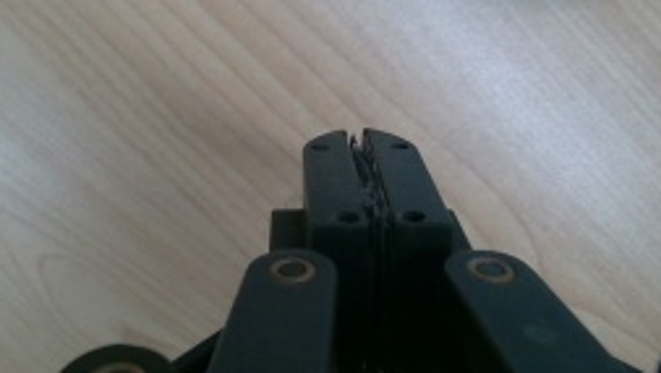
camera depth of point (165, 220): 20.8 cm
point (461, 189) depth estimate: 20.6 cm
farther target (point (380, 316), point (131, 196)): Point (131, 196)
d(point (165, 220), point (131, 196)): 1.5 cm
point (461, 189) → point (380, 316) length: 12.9 cm
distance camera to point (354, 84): 20.0 cm
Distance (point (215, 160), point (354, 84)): 5.7 cm
